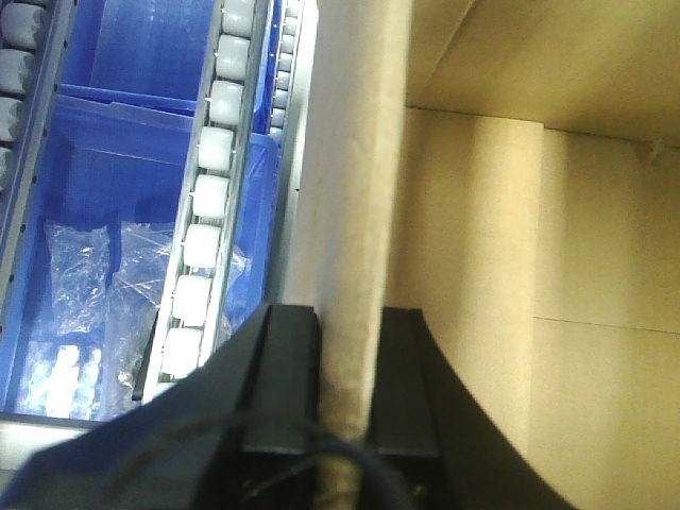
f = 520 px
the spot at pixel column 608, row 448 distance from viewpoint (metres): 0.328
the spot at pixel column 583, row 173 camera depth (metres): 0.360
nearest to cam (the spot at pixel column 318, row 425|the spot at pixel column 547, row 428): spot at pixel column 318, row 425
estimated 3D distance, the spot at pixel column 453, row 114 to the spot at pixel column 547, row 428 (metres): 0.210
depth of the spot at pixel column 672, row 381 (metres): 0.336
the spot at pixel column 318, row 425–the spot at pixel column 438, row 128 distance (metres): 0.297
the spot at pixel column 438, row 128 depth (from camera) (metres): 0.350
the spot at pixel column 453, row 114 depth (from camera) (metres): 0.352
